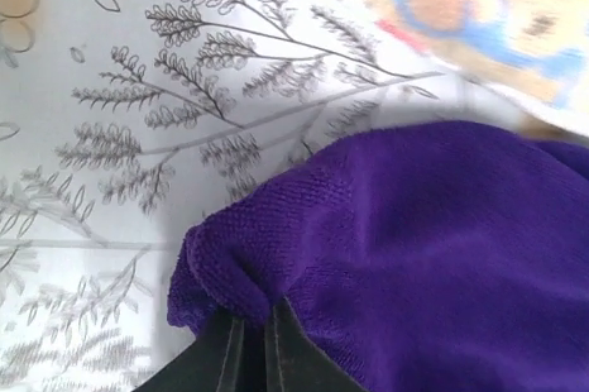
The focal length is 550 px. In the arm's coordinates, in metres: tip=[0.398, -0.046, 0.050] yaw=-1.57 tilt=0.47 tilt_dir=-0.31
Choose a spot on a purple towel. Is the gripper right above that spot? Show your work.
Purple towel: at (502, 277)
Spot straight below the gripper: (239, 237)
Error right in the image ≈ 0.095 m
Error up in the image ≈ -0.018 m
Image right, in the arm's axes = (cos(yaw), sin(yaw)) = (cos(-1.57), sin(-1.57)) = (0.001, -1.000)
Image up, in the arm's axes = (-sin(yaw), cos(yaw)) = (1.000, 0.001)
Move = error right × image right + error up × image up = 0.095 × (0.001, -1.000) + (-0.018) × (1.000, 0.001) = (-0.018, -0.095) m
New position = tip + move = (0.398, -0.046) + (-0.018, -0.095) = (0.380, -0.141) m
Distance to move = √((-0.018)² + (-0.095)²) = 0.097 m
Lined up (within 0.02 m)? 0.097 ≥ 0.02, so no
